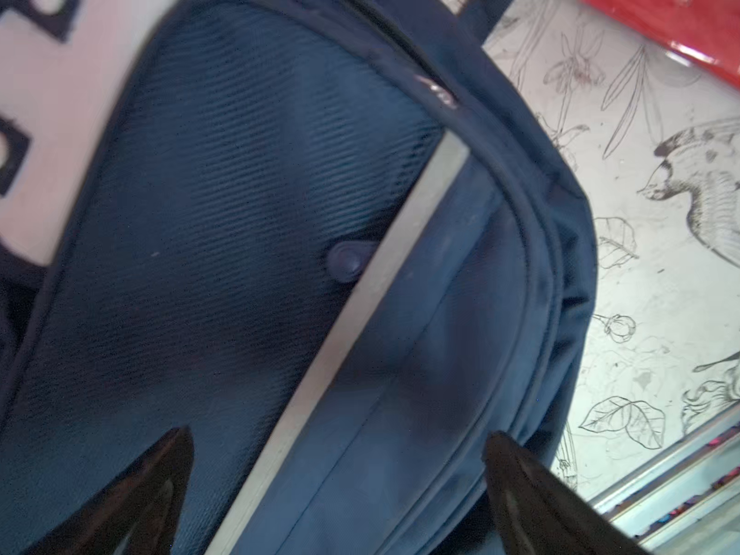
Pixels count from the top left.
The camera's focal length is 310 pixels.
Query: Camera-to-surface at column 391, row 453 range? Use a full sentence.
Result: Measured from the camera, the surface at column 391, row 453 is 11.9 centimetres away.
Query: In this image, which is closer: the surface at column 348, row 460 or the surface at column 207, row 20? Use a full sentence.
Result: Between the surface at column 348, row 460 and the surface at column 207, row 20, the one that comes first in depth is the surface at column 207, row 20.
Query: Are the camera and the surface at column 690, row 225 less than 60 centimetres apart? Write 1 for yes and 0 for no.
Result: 1
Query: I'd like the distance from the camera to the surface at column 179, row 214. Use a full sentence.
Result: The distance between the camera and the surface at column 179, row 214 comes out to 10.2 centimetres.
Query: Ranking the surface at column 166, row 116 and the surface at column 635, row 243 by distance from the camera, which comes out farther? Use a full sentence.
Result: Between the surface at column 166, row 116 and the surface at column 635, row 243, the one lying at greater depth is the surface at column 635, row 243.
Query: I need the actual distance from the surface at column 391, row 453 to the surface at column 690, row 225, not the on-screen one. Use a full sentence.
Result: The estimated distance from the surface at column 690, row 225 to the surface at column 391, row 453 is 26.4 centimetres.
